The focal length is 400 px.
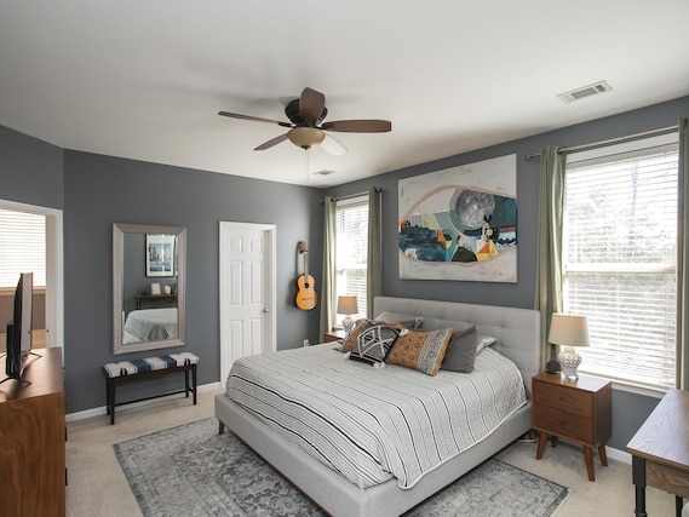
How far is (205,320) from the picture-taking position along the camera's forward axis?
490 centimetres

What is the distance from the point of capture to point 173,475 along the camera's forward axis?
114 inches

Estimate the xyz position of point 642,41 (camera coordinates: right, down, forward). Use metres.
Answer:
(1.56, -1.14, 2.08)

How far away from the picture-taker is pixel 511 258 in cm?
369

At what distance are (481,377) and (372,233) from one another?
7.96 feet

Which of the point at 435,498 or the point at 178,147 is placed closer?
the point at 435,498

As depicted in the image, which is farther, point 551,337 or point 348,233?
point 348,233

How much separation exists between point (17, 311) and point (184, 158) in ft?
8.24

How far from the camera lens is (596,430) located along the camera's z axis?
2.77 metres

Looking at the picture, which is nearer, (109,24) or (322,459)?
(109,24)

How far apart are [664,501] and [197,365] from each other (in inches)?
176

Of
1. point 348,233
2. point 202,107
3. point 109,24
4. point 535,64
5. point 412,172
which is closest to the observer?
point 109,24

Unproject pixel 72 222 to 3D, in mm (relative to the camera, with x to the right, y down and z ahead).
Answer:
(-2738, -365, 4020)

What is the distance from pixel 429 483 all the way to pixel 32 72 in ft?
11.2

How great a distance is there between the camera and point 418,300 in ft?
14.3

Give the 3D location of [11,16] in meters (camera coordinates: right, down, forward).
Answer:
(-1.53, -1.11, 1.83)

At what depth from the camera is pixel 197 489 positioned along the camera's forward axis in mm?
2711

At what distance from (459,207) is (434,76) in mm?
1847

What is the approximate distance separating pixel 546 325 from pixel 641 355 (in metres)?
0.66

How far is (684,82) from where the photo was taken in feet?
8.40

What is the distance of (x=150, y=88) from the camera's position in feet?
8.55

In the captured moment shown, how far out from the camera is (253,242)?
5384mm

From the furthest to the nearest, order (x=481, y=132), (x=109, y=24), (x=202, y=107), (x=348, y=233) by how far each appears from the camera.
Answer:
(x=348, y=233) > (x=481, y=132) > (x=202, y=107) > (x=109, y=24)
